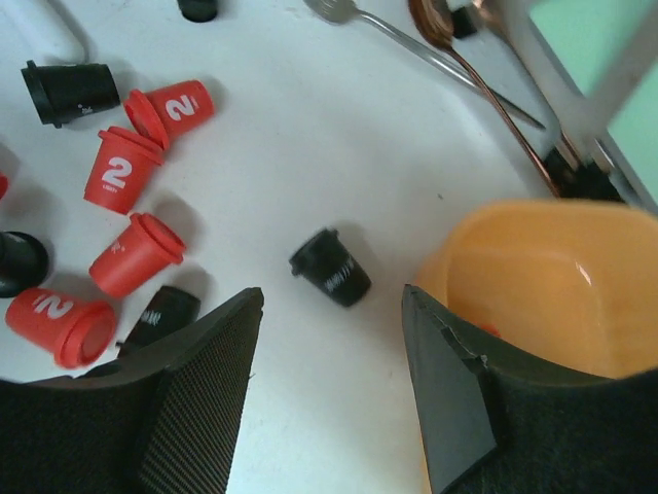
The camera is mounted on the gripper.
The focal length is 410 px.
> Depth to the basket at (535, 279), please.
0.274 metres
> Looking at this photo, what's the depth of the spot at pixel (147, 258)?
0.211 metres
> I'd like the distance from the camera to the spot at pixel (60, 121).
0.228 metres
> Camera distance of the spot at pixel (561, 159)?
0.287 metres
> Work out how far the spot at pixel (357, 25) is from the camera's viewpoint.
0.292 metres
